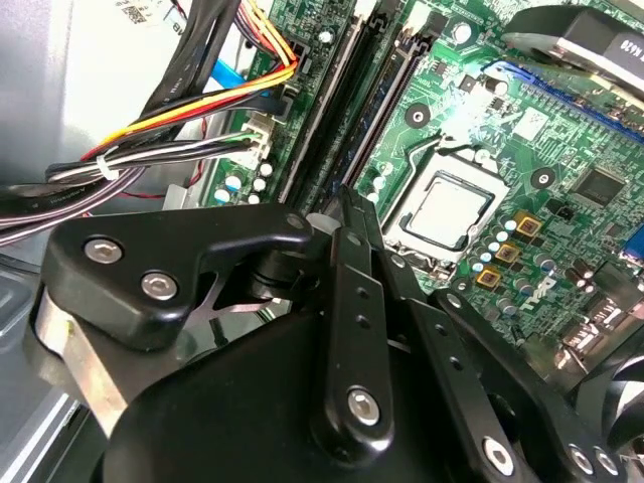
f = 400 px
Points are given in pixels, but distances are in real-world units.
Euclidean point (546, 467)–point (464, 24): 17 cm.
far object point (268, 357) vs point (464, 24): Point (464, 24).
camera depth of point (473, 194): 20 cm.
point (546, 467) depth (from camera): 8 cm.
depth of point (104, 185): 16 cm.
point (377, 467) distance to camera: 6 cm.
